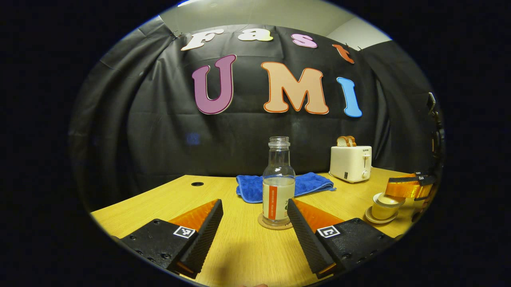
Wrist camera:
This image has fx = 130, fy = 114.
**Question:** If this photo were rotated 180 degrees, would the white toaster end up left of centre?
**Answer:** yes

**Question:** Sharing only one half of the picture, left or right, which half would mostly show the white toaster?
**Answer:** right

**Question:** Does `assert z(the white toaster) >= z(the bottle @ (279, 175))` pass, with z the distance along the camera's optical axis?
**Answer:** yes

